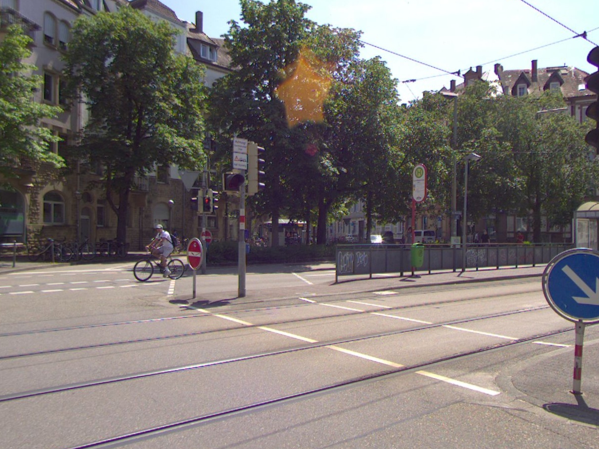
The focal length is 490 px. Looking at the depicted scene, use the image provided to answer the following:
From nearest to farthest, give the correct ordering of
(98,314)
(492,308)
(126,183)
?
(98,314) → (492,308) → (126,183)

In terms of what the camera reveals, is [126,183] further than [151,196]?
No

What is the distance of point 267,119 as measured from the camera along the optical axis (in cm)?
2266

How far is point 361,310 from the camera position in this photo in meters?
9.21

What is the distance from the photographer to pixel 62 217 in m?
31.1

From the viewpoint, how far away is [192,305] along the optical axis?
9508 millimetres

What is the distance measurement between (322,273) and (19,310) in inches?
397

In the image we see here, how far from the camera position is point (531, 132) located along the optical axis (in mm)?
37686

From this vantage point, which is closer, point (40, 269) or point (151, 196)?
point (40, 269)

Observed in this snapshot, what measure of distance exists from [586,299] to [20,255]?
25.8 m

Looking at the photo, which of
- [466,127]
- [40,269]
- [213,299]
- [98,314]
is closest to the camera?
[98,314]

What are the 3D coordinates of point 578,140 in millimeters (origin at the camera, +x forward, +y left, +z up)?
(35395, -19784, 5717)

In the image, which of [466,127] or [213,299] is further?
[466,127]

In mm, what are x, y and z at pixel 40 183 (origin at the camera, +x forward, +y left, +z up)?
(29067, 15368, 2333)

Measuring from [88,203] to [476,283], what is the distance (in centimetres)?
2730

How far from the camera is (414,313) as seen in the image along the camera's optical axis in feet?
28.7

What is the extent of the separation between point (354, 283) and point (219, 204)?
106 feet

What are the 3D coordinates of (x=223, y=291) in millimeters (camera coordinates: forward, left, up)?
(11489, 1766, -1492)

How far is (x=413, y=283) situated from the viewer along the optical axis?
1336cm

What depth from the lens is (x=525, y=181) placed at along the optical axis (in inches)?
1562

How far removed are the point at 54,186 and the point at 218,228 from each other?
1626cm

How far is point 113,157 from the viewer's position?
31074 millimetres

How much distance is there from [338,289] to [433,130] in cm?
2187
